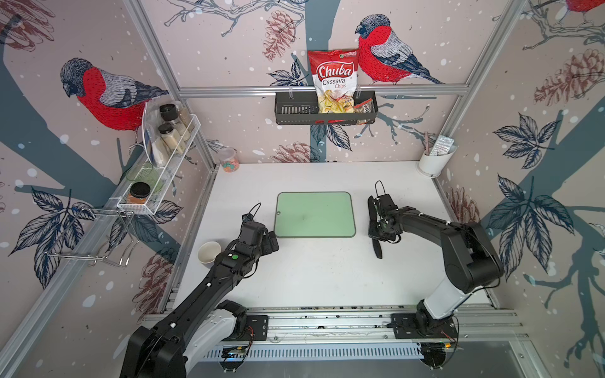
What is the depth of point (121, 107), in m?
0.710
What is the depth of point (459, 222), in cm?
104.4
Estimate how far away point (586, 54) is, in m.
0.558
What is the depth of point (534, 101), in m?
0.686
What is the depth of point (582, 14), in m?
0.565
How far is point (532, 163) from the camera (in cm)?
69.8
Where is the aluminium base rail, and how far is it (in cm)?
(297, 326), 75.9 cm
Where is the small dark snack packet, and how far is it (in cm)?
(366, 107), 87.0 cm
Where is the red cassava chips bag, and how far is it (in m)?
(334, 72), 0.805 m
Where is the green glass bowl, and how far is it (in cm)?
(143, 172), 71.6 cm
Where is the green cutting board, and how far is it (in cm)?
(298, 214), 101.0 cm
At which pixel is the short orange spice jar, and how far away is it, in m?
(139, 192), 0.600 m
